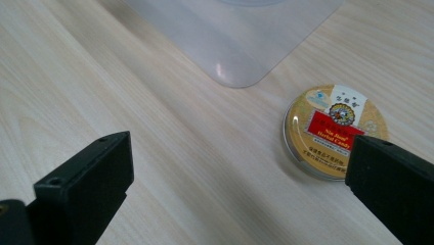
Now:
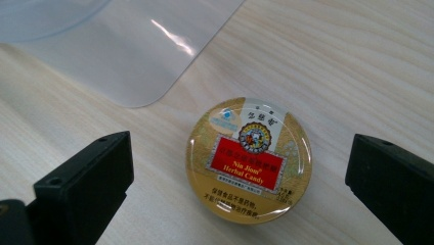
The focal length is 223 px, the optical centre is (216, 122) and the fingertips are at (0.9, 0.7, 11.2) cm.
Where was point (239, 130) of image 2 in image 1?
[330, 107]
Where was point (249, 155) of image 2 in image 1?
[337, 126]
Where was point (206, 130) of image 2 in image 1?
[303, 104]
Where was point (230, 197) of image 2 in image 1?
[323, 155]
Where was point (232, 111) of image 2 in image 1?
[324, 93]
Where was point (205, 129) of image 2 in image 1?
[303, 103]
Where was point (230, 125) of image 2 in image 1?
[323, 103]
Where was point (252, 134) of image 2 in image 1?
[339, 111]
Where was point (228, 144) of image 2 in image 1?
[321, 116]
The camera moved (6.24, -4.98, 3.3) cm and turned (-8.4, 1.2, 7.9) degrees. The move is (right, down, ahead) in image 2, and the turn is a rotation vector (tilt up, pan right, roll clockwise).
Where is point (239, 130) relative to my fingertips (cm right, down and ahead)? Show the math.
Same point in image 1: (330, 107)
Lens distortion: small
With the camera's turn undone = (330, 107) rotated by (8.4, -1.2, -7.9) degrees = (322, 58)
Shift in x = 322 - 239 = 83 px
Pixels from centre = 322 - 216 = 106 px
Depth = (focal length * move right - pixels from centre * move ahead) / shift = (223 * 6.24 - 106 * 3.3) / 83 = (1391.52 - 349.8) / 83 = 1041.72 / 83 = 12.6 cm
Right of the camera = (x - centre x) * depth / focal length = (239 - 216) * 12.6 / 223 = 1.3 cm
Down from the camera = (y - centre y) * depth / focal length = (130 - 122) * 12.6 / 223 = 0.5 cm
From the fingertips = (right, down, depth) - fingertips = (1.3, 0.5, 12.6) - (0.9, 0.7, 11.2) = (0.4, -0.2, 1.4) cm
Between the fingers? maybe
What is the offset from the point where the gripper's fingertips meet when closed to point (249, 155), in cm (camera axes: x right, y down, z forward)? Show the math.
Same point in image 1: (337, 126)
Lens distortion: small
With the camera's turn undone = (337, 126) rotated by (8.4, -1.2, -7.9) degrees = (330, 77)
Shift in x = 330 - 249 = 81 px
Pixels from centre = 330 - 216 = 114 px
Depth = (focal length * move right - pixels from centre * move ahead) / shift = (223 * 6.24 - 114 * 3.3) / 81 = (1391.52 - 376.2) / 81 = 1015.32 / 81 = 12.5 cm
Right of the camera = (x - centre x) * depth / focal length = (249 - 216) * 12.5 / 223 = 1.8 cm
Down from the camera = (y - centre y) * depth / focal length = (155 - 122) * 12.5 / 223 = 1.8 cm
From the fingertips = (right, down, depth) - fingertips = (1.8, 1.8, 12.5) - (0.9, 0.7, 11.2) = (0.9, 1.1, 1.3) cm
Between the fingers? maybe
